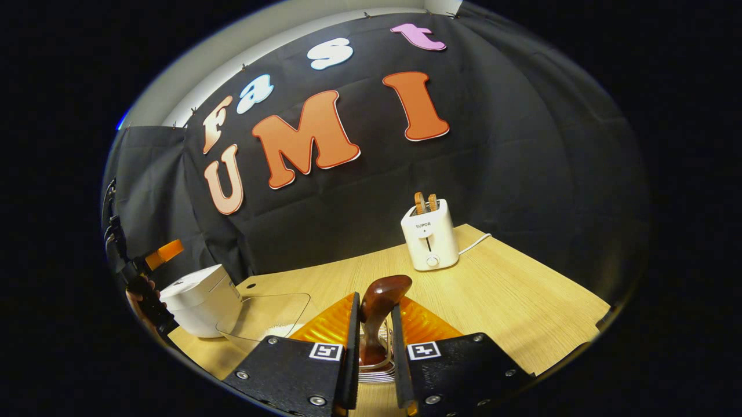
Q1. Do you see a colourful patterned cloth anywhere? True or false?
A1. false

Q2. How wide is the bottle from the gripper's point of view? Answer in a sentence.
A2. I can't tell, because I don't see any bottle.

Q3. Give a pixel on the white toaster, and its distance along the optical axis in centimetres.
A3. (430, 234), 39.9 centimeters

